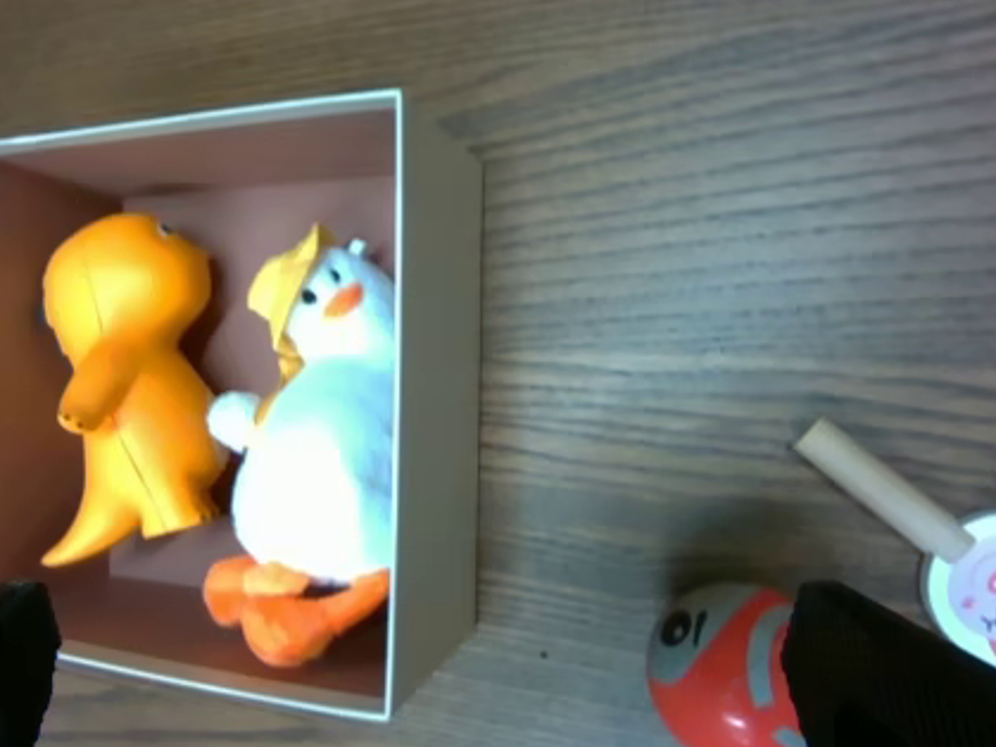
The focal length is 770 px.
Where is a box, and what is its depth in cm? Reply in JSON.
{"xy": [255, 170], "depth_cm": 32.7}
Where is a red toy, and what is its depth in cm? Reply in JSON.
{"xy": [719, 638], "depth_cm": 23.0}
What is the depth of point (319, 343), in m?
0.291
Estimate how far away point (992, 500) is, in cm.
25.0
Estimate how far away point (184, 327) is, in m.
0.340
